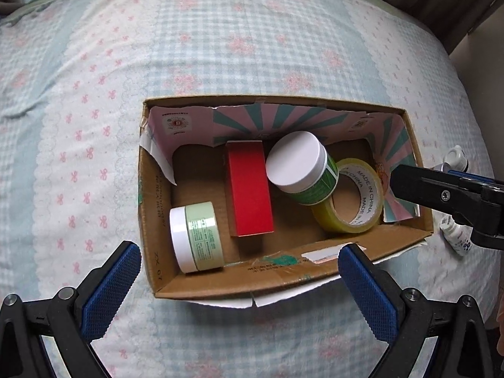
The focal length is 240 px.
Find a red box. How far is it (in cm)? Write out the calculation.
Position in the image: (250, 208)
Edges: (241, 141), (252, 234)
Apparent size = √((252 − 241)² + (234 − 141)²) = 94 px
Actual size ≈ 10.1 cm
Depth = focal length × actual size / apparent size = 240 × 10.1 / 94 = 25.8 cm
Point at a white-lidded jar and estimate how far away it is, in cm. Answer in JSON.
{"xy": [300, 167], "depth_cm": 22.7}
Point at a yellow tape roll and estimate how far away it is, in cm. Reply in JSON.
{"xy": [357, 170], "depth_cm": 28.4}
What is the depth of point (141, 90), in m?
0.294
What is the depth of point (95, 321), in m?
0.062
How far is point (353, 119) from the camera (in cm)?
25.1
